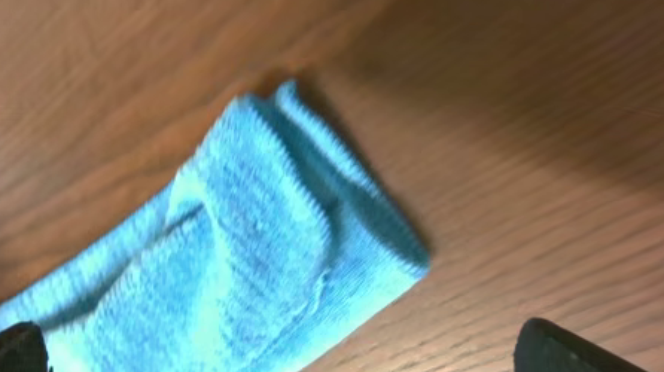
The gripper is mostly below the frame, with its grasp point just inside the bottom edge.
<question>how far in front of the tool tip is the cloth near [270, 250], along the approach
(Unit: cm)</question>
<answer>Around 8.7 centimetres</answer>
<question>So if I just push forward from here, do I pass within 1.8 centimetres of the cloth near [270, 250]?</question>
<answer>No</answer>
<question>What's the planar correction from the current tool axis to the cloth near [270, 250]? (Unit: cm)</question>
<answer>Left 0.2 centimetres / down 3.1 centimetres</answer>
